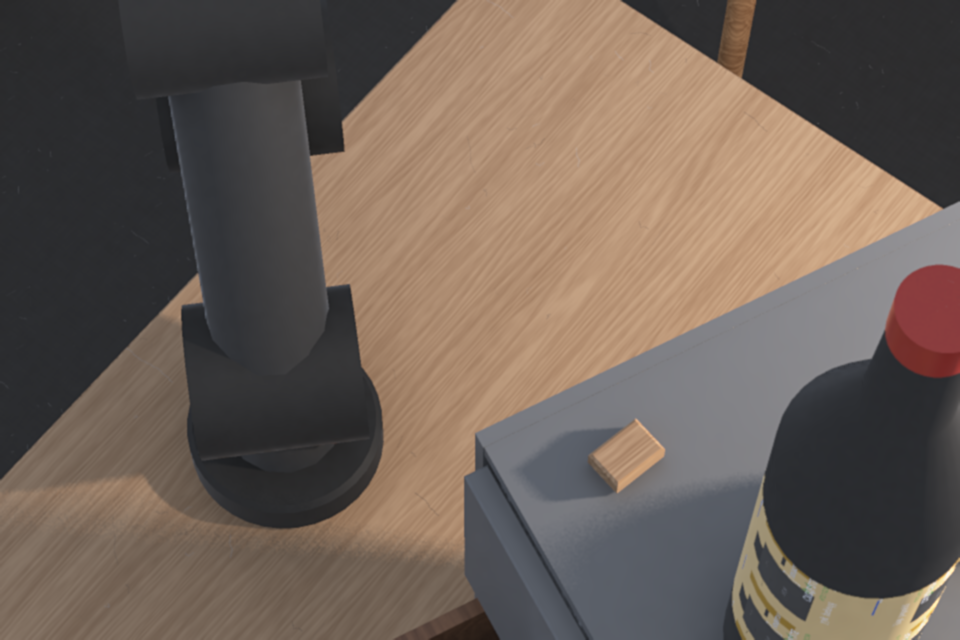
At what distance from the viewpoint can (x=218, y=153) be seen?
53.41 inches

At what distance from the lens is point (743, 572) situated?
91.0 cm

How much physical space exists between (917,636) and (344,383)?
62.1 centimetres

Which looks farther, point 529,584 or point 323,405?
point 323,405

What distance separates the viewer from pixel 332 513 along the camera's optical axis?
5.187ft

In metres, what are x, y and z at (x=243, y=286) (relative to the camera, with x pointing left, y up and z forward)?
(0.142, 0.020, 1.420)

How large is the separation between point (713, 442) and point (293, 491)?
585 mm

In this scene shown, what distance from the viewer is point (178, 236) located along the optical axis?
2532 millimetres

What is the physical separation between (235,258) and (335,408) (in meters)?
0.128

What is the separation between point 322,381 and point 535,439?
18.20 inches

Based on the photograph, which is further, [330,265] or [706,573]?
[330,265]

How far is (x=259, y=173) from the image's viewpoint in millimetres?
1367

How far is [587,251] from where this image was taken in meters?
1.681

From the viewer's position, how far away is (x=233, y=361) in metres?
1.466

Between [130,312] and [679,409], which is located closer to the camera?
[679,409]

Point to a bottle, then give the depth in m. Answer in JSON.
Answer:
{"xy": [862, 487], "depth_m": 0.783}

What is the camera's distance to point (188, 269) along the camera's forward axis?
2514 mm

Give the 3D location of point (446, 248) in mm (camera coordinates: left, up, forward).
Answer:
(24, 51, 1682)
